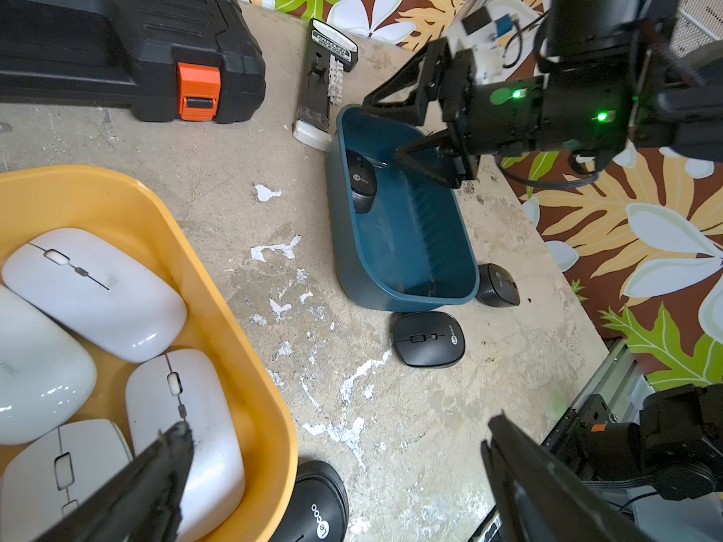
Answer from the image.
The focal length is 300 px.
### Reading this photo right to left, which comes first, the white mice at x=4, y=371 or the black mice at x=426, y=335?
The black mice.

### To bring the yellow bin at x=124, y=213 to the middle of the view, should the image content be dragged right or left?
Right.

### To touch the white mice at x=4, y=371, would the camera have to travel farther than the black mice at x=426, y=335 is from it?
No.

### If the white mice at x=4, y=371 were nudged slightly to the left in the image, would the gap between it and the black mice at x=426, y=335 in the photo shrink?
No.

